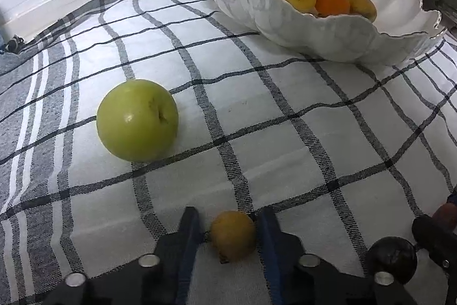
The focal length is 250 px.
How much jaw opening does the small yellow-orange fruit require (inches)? ~0.9 in.
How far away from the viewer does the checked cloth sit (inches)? ~6.5 in.
